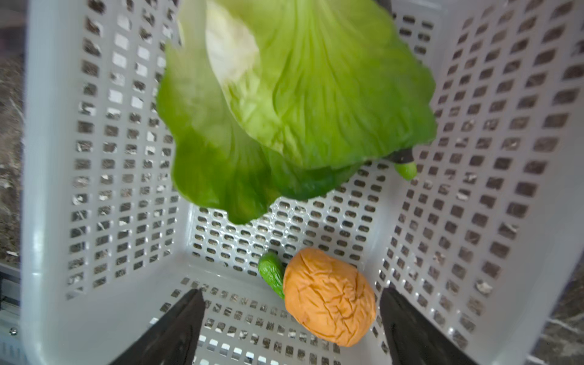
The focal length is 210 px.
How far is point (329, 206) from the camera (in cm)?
19.8
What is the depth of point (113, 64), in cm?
12.5
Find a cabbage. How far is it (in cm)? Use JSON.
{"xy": [327, 88], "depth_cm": 9.6}
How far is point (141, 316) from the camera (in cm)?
16.6
